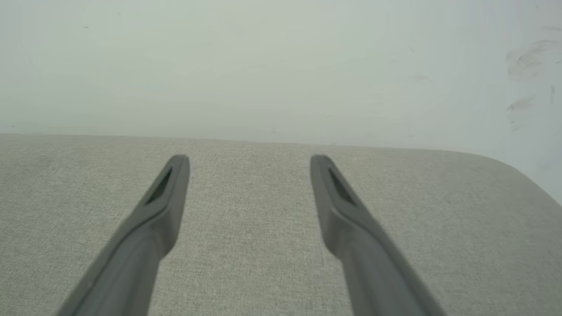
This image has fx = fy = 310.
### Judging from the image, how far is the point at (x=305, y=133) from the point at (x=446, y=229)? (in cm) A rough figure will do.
36 centimeters

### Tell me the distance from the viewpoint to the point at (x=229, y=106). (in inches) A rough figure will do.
25 inches

